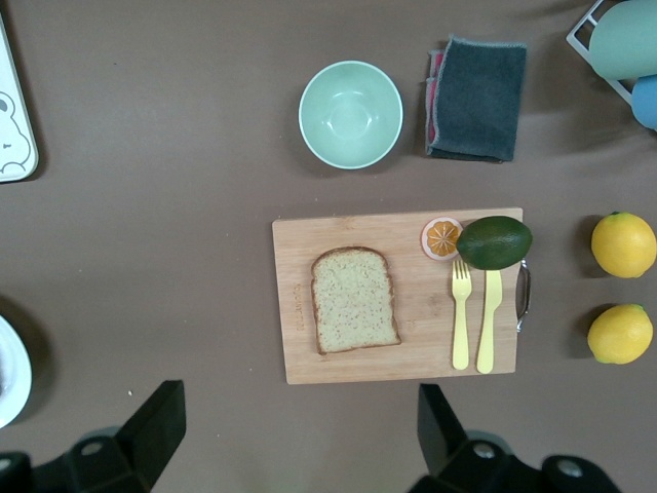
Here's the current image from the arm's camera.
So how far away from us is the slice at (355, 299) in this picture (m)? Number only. 0.543
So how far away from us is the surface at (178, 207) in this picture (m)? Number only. 0.537
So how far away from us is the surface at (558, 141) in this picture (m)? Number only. 0.512
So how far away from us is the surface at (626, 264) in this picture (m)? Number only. 0.490
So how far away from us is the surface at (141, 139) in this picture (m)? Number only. 0.518
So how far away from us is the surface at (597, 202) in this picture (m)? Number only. 0.527
